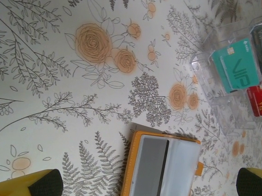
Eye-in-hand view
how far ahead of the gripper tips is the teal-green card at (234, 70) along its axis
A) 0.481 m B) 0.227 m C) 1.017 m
B
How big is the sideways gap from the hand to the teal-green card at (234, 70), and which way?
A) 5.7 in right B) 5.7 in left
A
